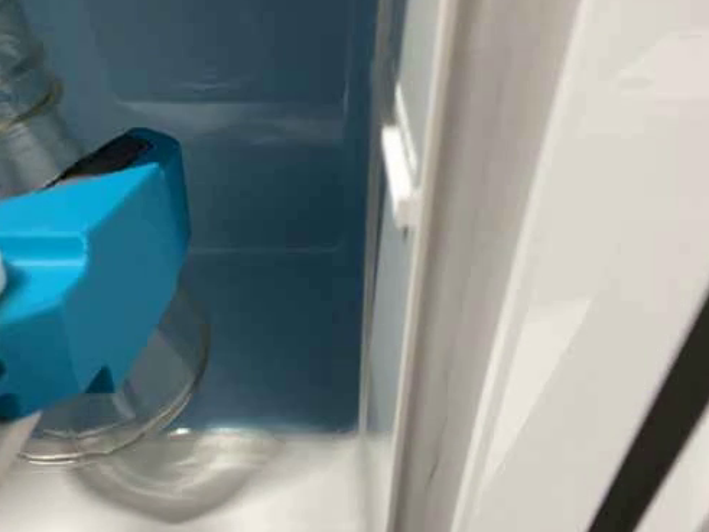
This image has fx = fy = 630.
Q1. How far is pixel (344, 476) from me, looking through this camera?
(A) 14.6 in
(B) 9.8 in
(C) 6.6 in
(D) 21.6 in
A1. (B)

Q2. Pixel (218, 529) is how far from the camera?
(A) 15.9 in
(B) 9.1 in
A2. (B)

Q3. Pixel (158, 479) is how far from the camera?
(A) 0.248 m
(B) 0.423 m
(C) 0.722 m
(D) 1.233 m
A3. (A)

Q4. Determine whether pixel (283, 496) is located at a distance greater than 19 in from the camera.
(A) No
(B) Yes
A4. (A)

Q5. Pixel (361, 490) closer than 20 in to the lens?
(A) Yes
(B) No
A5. (A)

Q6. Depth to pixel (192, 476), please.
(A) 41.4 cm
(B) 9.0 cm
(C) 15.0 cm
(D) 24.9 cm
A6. (D)

